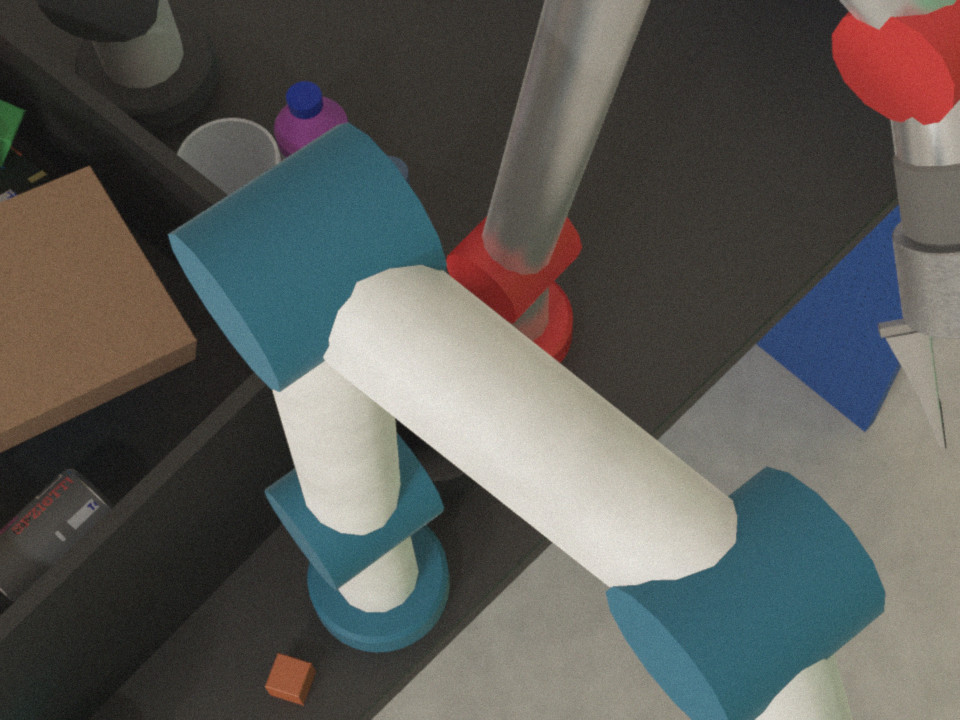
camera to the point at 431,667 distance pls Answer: 2.07 meters
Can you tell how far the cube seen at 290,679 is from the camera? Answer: 1.17 meters
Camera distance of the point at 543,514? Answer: 0.66 meters
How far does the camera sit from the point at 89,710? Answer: 1.18 meters
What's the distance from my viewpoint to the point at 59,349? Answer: 1.10 meters
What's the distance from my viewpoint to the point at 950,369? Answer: 2.24 meters
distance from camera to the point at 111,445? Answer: 1.29 meters
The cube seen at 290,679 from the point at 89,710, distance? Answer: 0.16 meters
